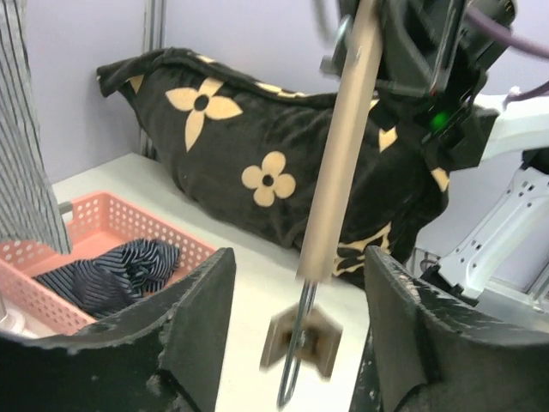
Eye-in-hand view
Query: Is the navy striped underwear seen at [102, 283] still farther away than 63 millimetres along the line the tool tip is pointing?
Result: Yes
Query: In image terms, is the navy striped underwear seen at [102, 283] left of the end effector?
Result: Yes
